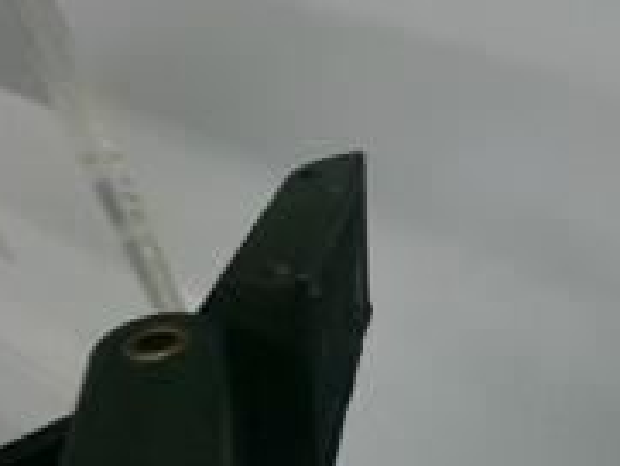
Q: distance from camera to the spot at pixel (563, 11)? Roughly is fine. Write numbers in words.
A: Two hundred forty-three millimetres.
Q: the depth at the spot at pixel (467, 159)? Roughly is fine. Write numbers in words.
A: Two hundred twenty-one millimetres.
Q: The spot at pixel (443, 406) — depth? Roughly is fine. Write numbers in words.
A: One hundred eighty-three millimetres.
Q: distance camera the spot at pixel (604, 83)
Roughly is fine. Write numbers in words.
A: Two hundred twenty-one millimetres.
